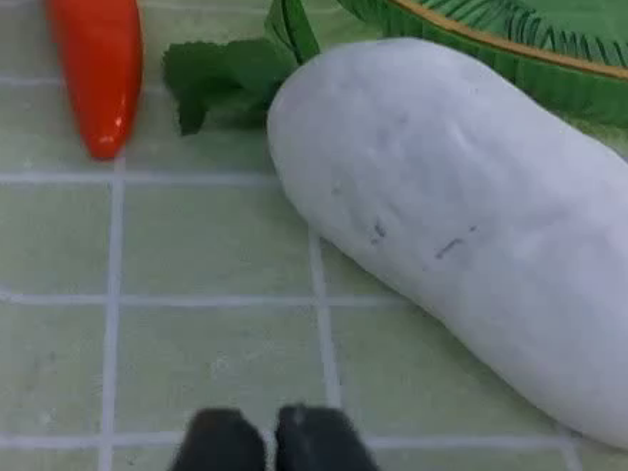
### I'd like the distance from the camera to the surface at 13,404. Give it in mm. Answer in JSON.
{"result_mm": 264}

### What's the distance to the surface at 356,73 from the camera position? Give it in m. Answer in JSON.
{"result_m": 0.284}

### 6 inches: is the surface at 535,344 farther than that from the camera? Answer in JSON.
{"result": true}

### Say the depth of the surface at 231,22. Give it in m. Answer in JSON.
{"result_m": 0.368}

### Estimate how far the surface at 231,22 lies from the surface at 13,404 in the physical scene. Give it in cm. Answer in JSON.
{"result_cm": 14.7}

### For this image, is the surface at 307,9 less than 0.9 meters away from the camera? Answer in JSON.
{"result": true}

